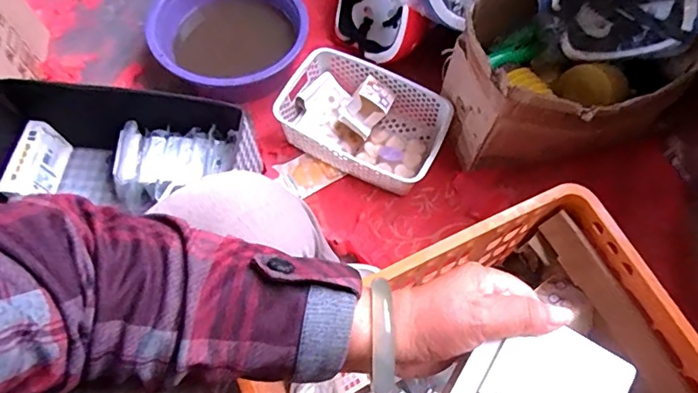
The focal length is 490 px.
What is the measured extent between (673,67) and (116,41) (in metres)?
1.09

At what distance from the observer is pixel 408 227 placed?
889 mm

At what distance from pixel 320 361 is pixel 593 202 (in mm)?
439

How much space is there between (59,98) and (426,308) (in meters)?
0.79

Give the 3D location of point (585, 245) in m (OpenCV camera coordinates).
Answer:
(0.306, 0.064, 0.609)

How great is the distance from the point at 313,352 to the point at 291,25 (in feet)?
2.89

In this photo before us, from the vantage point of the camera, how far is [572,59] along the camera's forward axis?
0.81 metres

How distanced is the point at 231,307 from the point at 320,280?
55mm

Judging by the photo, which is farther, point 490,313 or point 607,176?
point 607,176

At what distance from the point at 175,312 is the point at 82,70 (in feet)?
3.14

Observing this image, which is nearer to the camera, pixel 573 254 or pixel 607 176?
pixel 573 254

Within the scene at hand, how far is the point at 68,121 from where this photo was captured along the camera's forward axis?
0.90 meters

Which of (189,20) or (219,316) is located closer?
(219,316)

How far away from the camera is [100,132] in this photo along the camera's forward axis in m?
0.93

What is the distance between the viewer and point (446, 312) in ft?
0.96

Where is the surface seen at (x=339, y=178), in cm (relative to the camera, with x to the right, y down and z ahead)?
(-1.6, -3.3, 93.4)

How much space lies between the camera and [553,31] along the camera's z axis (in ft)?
2.55

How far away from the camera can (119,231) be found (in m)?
0.32

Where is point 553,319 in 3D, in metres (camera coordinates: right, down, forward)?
(0.127, 0.076, 0.291)

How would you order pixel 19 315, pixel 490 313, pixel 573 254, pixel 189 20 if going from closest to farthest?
pixel 19 315 < pixel 490 313 < pixel 573 254 < pixel 189 20

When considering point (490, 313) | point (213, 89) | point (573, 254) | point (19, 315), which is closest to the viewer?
point (19, 315)

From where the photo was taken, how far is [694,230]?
0.84 meters

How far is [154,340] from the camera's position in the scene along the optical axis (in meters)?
0.30
